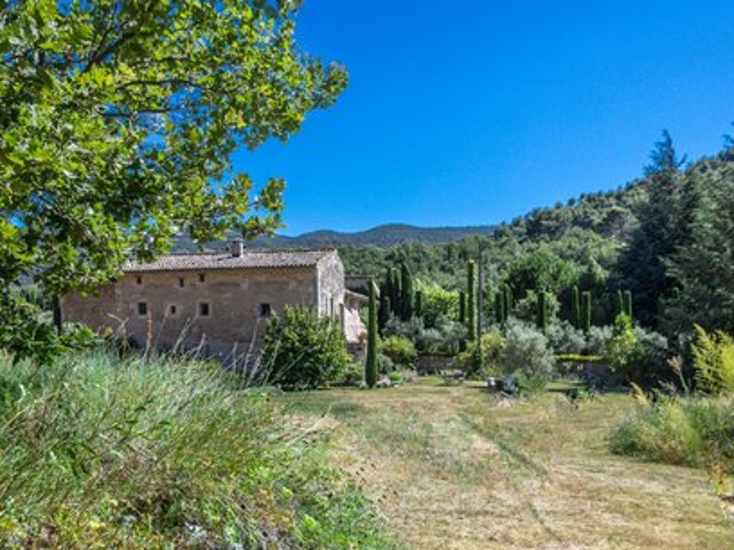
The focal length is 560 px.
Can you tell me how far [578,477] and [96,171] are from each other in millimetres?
6535

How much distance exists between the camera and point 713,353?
1172 cm

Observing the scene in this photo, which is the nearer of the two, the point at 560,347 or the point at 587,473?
the point at 587,473

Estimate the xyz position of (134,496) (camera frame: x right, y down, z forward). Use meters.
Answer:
(-1.08, 1.03, 2.49)

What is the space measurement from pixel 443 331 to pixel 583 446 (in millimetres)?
18806

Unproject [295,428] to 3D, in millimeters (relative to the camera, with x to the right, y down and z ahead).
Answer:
(-558, 1212, 4283)

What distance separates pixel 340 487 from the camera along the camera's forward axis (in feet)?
14.2

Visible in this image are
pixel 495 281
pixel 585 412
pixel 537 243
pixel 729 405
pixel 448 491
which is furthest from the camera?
pixel 537 243

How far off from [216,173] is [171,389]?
209cm

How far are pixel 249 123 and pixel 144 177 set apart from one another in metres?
1.68

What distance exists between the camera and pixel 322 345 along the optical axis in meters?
17.8

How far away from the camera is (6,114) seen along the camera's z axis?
224 cm

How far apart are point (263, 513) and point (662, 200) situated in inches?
1208

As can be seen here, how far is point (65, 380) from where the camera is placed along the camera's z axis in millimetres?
3470

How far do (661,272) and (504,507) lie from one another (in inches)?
984

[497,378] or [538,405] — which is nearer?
[538,405]

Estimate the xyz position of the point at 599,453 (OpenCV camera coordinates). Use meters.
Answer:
(3.62, 2.80, 8.54)

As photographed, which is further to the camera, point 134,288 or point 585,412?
point 134,288

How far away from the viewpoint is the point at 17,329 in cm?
311

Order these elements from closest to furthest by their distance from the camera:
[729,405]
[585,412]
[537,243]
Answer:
[729,405], [585,412], [537,243]

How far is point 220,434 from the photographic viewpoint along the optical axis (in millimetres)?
3225

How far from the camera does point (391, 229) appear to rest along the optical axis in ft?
230

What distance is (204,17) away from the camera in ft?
13.0
